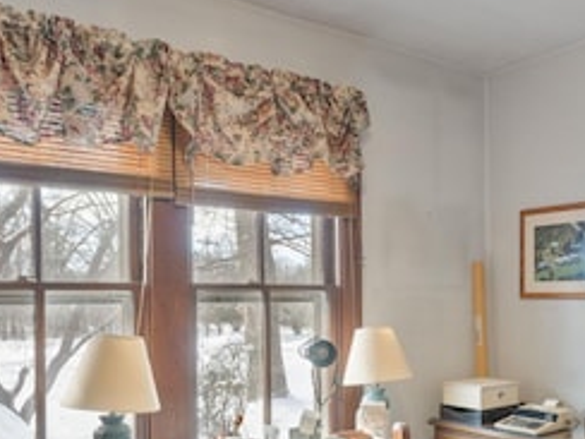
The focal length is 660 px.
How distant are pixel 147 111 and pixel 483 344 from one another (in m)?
2.11

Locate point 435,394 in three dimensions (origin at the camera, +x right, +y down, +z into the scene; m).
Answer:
(0.77, 0.94, 3.37)

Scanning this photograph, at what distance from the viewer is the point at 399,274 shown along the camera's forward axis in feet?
10.9

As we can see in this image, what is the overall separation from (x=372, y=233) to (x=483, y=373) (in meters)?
1.05

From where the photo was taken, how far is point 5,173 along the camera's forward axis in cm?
241

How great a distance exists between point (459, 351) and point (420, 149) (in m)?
1.11

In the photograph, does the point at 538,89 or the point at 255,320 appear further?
the point at 538,89

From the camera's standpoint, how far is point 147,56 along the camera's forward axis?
2.67 meters

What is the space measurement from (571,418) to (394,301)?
1029 mm

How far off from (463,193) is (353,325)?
1.05 meters

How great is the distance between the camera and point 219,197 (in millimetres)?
2808

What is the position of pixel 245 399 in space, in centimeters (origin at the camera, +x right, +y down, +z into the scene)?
(-20, 81, 288)

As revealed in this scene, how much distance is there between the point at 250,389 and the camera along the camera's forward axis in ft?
9.51

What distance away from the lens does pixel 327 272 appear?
3.18 m

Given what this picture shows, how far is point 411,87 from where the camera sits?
3490 mm

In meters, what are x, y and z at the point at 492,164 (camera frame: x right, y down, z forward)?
(1.14, -0.30, 3.69)

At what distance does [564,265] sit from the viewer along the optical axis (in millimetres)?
3207

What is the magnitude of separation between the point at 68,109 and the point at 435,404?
223 centimetres

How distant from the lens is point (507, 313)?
3.50 metres
